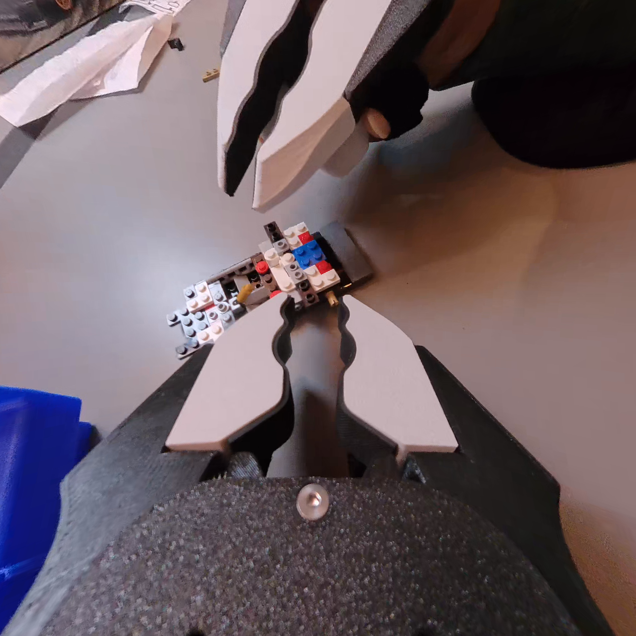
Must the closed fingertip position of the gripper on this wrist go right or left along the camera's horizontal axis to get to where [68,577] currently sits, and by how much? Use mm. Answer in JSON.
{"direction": "left", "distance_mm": 39}

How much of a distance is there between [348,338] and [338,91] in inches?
3.60

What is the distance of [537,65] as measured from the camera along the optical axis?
166mm

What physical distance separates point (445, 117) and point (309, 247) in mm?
166

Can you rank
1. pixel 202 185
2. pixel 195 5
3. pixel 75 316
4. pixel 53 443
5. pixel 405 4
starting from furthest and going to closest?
pixel 195 5 > pixel 202 185 > pixel 75 316 > pixel 53 443 > pixel 405 4

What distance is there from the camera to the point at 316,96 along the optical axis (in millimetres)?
102

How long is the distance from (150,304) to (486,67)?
10.44 inches

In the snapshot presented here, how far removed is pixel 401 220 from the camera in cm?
18.2

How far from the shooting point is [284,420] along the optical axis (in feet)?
0.23

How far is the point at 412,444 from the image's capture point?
0.206 feet

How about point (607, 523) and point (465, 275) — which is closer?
point (607, 523)

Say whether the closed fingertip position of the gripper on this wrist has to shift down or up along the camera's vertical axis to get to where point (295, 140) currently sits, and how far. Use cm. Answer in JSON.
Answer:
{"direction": "up", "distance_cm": 6.1}

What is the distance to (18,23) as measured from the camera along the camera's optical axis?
34.3 centimetres

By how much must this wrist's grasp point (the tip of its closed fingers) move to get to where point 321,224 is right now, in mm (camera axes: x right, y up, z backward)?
(3, 57, -47)

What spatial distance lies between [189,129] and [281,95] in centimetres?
18.2

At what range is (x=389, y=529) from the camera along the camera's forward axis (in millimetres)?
45

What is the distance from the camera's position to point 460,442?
6.4 cm

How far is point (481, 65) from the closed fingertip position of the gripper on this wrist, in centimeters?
17.7

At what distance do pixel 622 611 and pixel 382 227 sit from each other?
0.20m

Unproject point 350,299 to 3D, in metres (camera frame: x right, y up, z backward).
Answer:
(0.015, 0.008, -0.119)

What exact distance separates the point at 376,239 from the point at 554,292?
0.342ft

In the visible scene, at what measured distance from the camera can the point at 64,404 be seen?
12.8 centimetres

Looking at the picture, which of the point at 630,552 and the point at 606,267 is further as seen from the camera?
the point at 606,267

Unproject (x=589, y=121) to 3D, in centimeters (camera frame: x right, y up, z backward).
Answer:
(16.9, 12.2, -16.7)

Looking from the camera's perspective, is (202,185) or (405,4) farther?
(202,185)

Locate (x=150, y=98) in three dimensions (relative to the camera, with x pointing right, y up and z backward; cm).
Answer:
(-17.9, 23.3, -28.4)

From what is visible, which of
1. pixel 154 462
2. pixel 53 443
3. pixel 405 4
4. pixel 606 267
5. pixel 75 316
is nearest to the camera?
pixel 154 462
